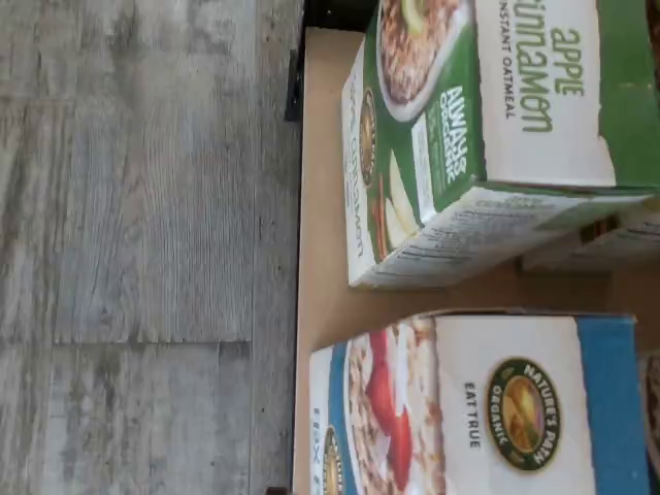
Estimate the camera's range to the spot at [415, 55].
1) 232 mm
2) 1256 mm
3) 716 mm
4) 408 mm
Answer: 1
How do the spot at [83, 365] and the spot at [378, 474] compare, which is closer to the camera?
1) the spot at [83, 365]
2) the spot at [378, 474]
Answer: 2
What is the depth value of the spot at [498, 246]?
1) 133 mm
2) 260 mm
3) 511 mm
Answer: 2
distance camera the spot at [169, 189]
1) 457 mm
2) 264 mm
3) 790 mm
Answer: 1
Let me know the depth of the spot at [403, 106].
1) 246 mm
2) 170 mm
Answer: 1
